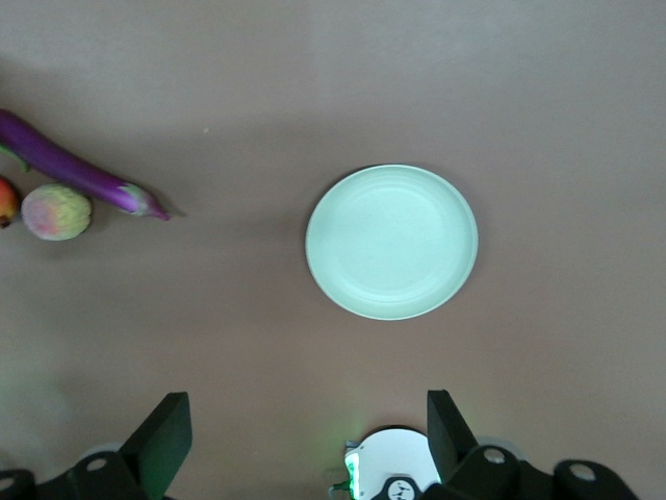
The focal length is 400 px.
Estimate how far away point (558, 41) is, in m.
0.443
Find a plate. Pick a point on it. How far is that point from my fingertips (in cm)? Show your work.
Where the fingertips would meet: at (309, 398), depth ~ 16.4 cm
Plate: at (391, 239), depth ~ 54.8 cm
Forward = object depth - fingertip depth = 54.8 - 16.4 = 38.4 cm
Right of the fingertips ~ 8.7 cm
Down from the fingertips ~ -7.7 cm
Straight-line distance = sqrt(forward**2 + right**2 + down**2) = sqrt(38.4**2 + 8.7**2 + (-7.7)**2) = 40.1 cm
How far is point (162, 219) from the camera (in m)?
0.567
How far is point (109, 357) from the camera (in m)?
0.675
